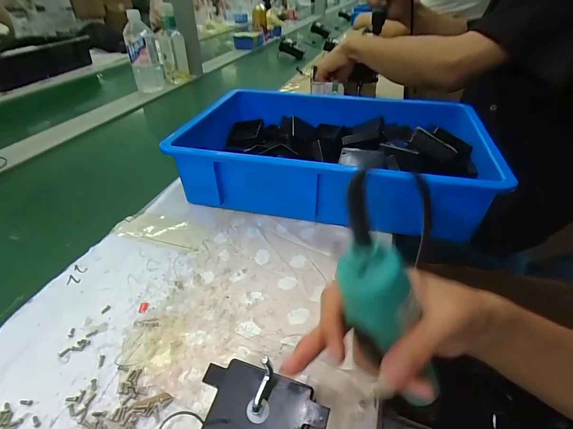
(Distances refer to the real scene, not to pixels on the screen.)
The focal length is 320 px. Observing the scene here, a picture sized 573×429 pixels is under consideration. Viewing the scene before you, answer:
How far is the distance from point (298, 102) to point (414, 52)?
207mm

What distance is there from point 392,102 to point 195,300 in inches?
17.44

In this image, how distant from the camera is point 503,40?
47.3cm

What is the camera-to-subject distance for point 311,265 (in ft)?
1.201

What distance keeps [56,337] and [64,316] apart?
0.075 ft

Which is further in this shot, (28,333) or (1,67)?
(1,67)

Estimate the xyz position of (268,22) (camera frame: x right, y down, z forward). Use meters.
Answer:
(-0.103, -1.078, 1.815)

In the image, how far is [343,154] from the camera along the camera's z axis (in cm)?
41.7

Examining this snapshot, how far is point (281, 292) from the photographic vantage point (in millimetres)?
336

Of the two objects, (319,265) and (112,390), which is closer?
(112,390)

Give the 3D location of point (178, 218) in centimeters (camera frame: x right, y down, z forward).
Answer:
(-15.0, 0.5, 45.0)

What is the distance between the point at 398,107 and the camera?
21.40 inches

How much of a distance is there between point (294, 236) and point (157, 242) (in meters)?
0.171

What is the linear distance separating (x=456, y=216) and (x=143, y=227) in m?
0.387

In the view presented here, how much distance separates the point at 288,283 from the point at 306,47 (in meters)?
1.264

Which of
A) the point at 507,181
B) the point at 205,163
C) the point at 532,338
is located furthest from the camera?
the point at 205,163

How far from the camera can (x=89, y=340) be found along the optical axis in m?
0.294

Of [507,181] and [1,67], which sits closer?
[507,181]

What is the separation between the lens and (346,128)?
0.565 meters

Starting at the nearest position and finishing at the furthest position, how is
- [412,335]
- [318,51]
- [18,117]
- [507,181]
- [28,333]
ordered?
[412,335]
[28,333]
[507,181]
[18,117]
[318,51]

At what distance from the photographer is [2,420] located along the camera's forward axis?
0.789ft

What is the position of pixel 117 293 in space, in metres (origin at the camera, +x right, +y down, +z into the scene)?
(-0.177, 0.083, 0.338)

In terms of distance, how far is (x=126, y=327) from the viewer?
0.306 meters
